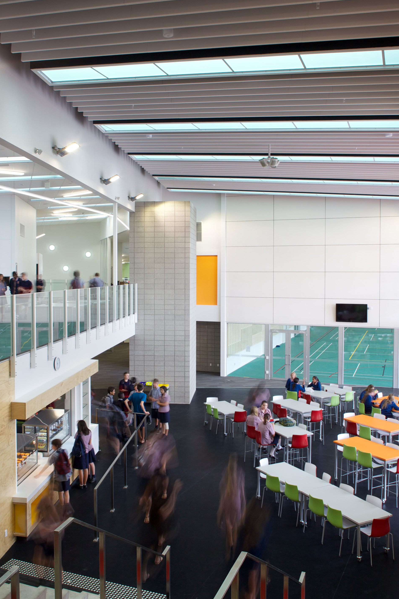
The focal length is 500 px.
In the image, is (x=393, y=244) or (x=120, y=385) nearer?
(x=120, y=385)

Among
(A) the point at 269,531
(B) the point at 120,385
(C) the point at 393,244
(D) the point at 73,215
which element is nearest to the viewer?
(A) the point at 269,531

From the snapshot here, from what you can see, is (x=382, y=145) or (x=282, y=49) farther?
(x=382, y=145)

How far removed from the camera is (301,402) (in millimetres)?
12458

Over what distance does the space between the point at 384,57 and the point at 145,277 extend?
1065cm

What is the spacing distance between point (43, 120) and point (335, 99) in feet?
15.5

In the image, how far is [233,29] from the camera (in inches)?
229

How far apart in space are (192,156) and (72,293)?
514cm

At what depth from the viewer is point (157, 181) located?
1709 cm

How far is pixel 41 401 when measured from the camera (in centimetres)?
739

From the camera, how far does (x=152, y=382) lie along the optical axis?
15206 millimetres

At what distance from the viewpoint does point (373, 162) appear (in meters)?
11.8

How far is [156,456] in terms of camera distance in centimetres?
1110

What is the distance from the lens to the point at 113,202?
42.8ft

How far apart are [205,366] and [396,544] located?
13.3 metres

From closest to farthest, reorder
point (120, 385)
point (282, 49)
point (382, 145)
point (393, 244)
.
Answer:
1. point (282, 49)
2. point (382, 145)
3. point (120, 385)
4. point (393, 244)

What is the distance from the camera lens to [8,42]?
644 centimetres

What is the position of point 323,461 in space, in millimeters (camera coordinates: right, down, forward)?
(2640, 3462, 10763)

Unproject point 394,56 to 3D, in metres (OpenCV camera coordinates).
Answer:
(2.41, -3.01, 6.26)

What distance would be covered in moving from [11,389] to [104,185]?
6.41 meters

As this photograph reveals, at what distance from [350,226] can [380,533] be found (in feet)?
40.6

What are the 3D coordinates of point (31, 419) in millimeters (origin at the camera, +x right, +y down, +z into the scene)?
(-3091, 2215, 9047)

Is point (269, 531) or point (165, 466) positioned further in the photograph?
point (165, 466)
